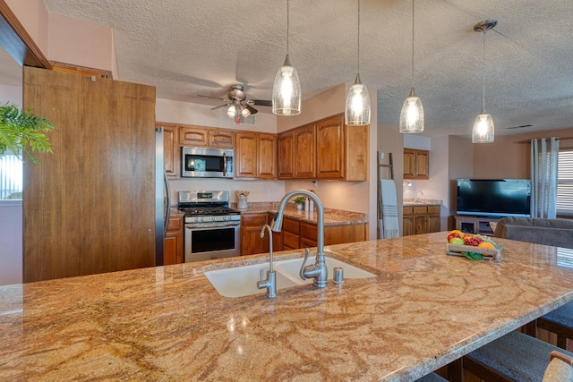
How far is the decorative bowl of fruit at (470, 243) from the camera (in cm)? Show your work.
Endpoints: (446, 240), (500, 252)
Physical size ~ 31.3 cm
Size in the image = sqrt((500 - 446)**2 + (252 - 240)**2) = 55 px
Focal length ~ 280 px
Distance from the camera = focal length * physical size / size in the image = 280 * 31.3 / 55 = 159.3 cm
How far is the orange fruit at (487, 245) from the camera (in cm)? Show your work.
Endpoints: (477, 246), (495, 248)
Physical size ~ 10.1 cm
Size in the image = sqrt((495 - 477)**2 + (248 - 246)**2) = 18 px
Distance from the camera = focal length * physical size / size in the image = 280 * 10.1 / 18 = 157.1 cm
